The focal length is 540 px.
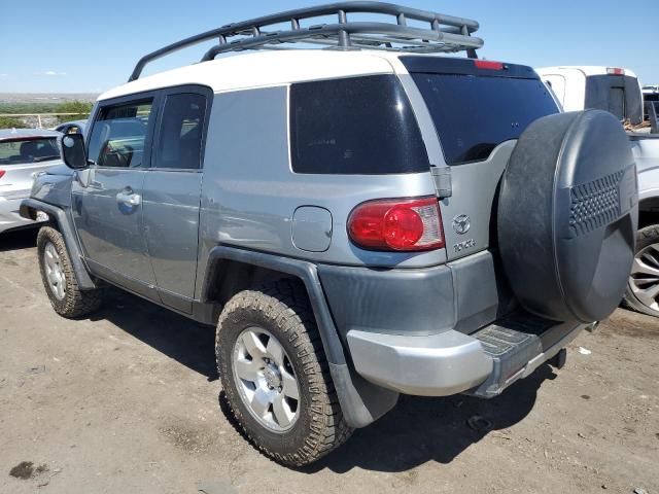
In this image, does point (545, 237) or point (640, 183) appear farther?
point (640, 183)

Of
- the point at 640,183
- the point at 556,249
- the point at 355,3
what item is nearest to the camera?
the point at 556,249

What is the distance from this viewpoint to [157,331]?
15.1 ft

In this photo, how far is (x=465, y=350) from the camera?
2.11 m

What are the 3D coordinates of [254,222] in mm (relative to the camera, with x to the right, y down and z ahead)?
(-358, -116, 2590)

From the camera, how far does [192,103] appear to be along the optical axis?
10.3 feet

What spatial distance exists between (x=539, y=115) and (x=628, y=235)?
82 centimetres

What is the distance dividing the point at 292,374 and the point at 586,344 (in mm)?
2652

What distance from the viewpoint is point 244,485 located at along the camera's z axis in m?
2.65

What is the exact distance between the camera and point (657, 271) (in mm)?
4504

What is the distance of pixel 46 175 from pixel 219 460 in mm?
3217

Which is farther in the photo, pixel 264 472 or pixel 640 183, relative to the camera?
pixel 640 183

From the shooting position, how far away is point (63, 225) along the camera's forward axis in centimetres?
440

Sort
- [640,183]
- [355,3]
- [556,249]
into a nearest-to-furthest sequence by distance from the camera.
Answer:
[556,249] → [355,3] → [640,183]

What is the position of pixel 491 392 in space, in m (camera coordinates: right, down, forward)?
(0.67, 0.60, 2.24)

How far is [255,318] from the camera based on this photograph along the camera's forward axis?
2.63 meters

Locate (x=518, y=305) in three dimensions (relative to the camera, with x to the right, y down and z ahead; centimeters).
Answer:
(92, 28, 262)

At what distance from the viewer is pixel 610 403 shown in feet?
10.8

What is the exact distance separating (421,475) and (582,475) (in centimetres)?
78

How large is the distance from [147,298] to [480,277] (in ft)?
7.80

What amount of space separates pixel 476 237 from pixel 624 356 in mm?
2327

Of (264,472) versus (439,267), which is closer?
(439,267)

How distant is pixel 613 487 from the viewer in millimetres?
2568
